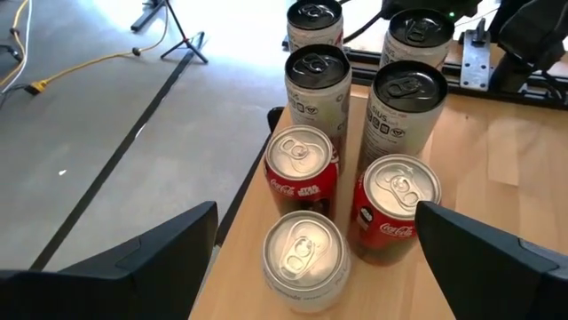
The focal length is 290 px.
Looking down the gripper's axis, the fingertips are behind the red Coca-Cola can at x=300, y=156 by 12.1 centimetres.
